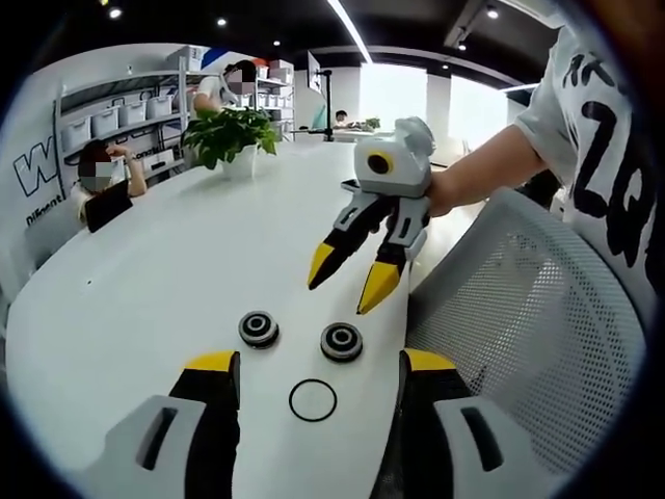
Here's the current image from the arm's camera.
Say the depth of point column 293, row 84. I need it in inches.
141.9 in
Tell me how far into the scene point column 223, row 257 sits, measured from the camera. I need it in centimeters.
34.8 cm
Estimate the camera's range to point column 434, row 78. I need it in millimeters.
3505 mm
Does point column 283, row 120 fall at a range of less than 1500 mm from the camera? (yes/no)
no
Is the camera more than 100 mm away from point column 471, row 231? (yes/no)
yes
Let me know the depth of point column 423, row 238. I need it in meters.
0.199 m
